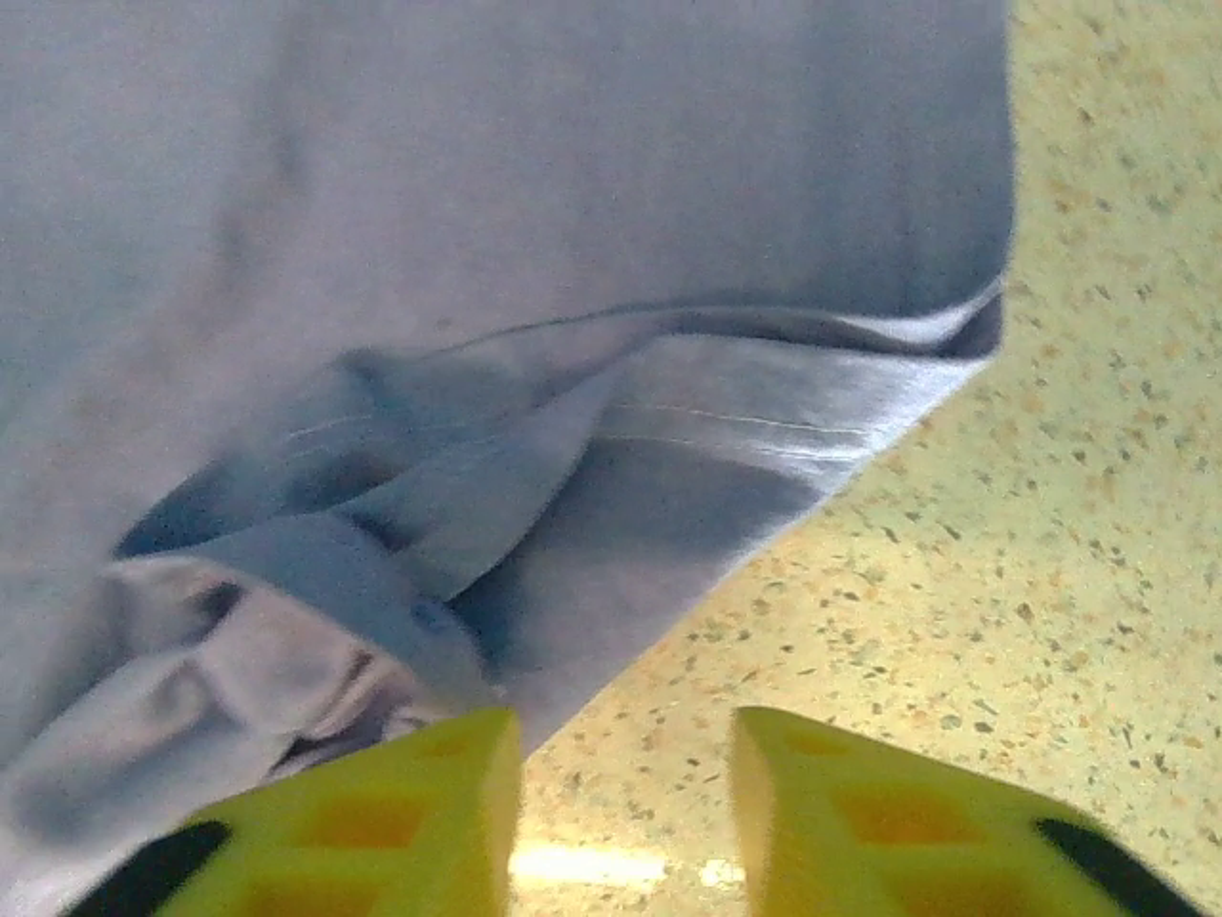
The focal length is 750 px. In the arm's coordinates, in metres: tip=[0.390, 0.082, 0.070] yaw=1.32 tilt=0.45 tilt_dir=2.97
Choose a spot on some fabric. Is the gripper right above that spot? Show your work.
Fabric: pixel (493, 310)
Going straight down, the gripper lands at: (635, 641)
Gap right in the image: about -0.028 m
Gap up in the image: about 0.066 m
Image right, in the arm's axes = (cos(yaw), sin(yaw)) = (cos(1.32), sin(1.32)) = (0.248, 0.969)
Image up, in the arm's axes = (-sin(yaw), cos(yaw)) = (-0.969, 0.248)
Move = gap right * image right + gap up * image up = -0.028 * (0.248, 0.969) + 0.066 * (-0.969, 0.248) = (-0.071, -0.011) m
New position = tip + move = (0.390, 0.082) + (-0.071, -0.011) = (0.319, 0.071) m
Distance to move = sqrt((-0.071)^2 + (-0.011)^2) = 0.072 m
Lined up (within 0.02 m)? 0.072 >= 0.02, so no
